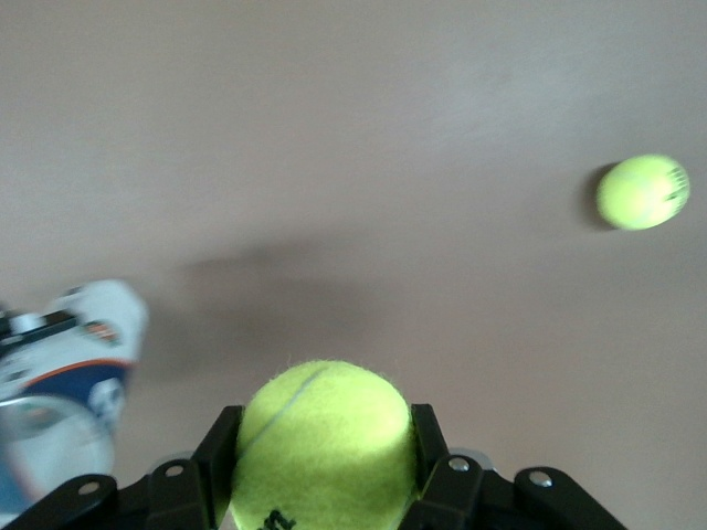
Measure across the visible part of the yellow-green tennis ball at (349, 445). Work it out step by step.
Actual span ≈ 5.5 cm
Endpoints: (236, 445), (414, 445)
Apparent span = 414 - 236 = 178 px
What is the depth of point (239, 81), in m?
0.42
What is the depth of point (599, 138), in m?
0.43
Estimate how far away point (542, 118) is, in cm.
42.4
